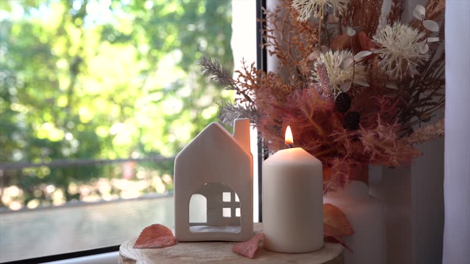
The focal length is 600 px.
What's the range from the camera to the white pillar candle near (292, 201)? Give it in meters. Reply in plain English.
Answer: From where the picture was taken, the white pillar candle near (292, 201) is about 0.720 m away.
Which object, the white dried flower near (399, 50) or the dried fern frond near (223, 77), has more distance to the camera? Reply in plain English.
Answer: Of the white dried flower near (399, 50) and the dried fern frond near (223, 77), the camera is farther from the dried fern frond.
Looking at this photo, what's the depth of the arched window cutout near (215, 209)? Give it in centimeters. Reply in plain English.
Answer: Looking through the camera, the arched window cutout near (215, 209) is about 79.5 cm away.
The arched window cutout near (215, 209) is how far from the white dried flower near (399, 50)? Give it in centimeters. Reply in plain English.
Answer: As the crow flies, the white dried flower near (399, 50) to the arched window cutout near (215, 209) is 31.4 cm.
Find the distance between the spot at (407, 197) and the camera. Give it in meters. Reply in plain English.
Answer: From the viewpoint of this photo, the spot at (407, 197) is 0.897 m away.
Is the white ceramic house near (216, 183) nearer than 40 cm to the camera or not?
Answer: Nope
